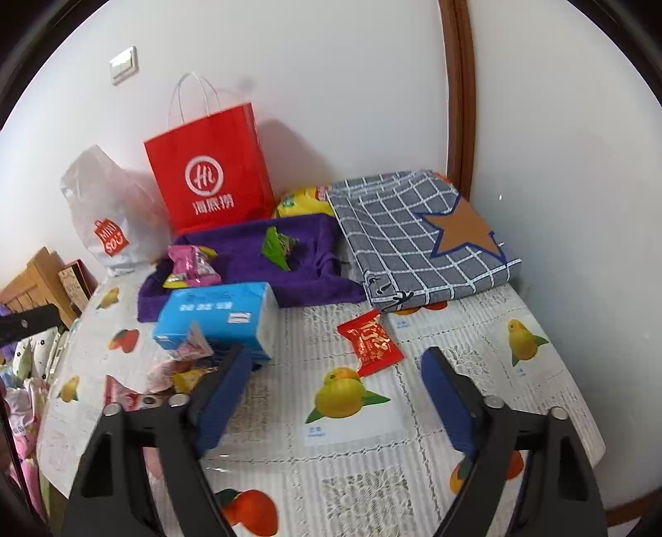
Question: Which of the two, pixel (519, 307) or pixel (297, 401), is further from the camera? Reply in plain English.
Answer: I think pixel (519, 307).

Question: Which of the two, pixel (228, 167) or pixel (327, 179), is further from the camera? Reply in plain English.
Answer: I think pixel (327, 179).

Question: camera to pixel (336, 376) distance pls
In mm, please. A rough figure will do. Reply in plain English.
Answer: Estimated at 269 millimeters.

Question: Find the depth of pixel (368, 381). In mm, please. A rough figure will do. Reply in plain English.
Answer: I'd estimate 261 millimeters.

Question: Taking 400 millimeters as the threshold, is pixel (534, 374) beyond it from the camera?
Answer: No.

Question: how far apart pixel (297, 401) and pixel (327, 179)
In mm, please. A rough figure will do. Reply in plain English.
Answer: The distance is about 505 millimeters.

